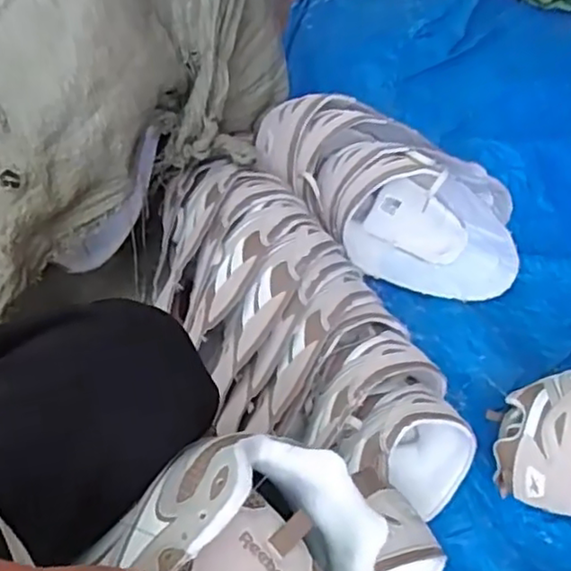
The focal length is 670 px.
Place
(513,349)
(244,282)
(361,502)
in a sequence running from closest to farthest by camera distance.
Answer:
1. (361,502)
2. (244,282)
3. (513,349)

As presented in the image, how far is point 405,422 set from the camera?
614 mm

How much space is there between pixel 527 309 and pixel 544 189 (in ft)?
0.758

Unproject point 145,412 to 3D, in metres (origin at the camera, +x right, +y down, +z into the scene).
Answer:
(-0.070, 0.064, 0.338)

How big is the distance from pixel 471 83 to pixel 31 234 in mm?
809

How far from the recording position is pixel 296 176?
86.0cm

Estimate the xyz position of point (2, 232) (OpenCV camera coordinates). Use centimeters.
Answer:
(-25.9, -4.8, 63.0)

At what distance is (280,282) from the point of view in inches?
27.76

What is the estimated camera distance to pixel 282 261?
71.4 cm

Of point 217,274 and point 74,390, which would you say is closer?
point 74,390

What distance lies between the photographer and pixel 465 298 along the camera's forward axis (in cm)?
89.8

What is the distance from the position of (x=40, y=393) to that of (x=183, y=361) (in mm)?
72

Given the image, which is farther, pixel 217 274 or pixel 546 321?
pixel 546 321

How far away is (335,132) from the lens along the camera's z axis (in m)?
0.850

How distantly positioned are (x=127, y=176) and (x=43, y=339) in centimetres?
35.3

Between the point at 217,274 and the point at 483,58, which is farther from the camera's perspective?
the point at 483,58

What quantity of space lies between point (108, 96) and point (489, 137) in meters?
0.642

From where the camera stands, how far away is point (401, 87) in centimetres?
112.4

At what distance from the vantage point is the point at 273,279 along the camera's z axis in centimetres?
70.7

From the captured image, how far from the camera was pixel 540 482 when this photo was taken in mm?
638

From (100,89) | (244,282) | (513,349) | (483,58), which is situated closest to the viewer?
(100,89)

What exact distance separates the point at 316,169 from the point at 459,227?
0.200m

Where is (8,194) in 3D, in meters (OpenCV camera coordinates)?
(-0.249, -0.081, 0.622)
